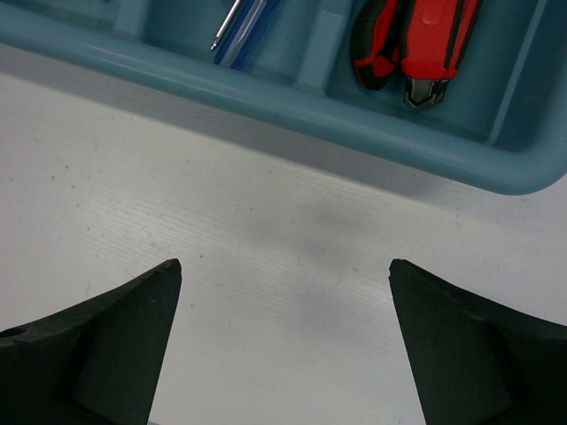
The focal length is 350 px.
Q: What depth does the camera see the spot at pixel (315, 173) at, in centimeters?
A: 26.5 centimeters.
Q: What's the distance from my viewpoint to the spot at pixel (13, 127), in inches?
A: 11.1 inches.
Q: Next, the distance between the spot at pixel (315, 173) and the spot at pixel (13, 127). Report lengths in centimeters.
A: 25.0 centimeters.
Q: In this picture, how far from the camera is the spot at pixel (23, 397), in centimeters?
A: 6.2 centimeters.
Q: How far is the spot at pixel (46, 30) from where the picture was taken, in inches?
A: 7.1 inches.
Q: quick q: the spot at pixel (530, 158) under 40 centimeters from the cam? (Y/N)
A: Y.
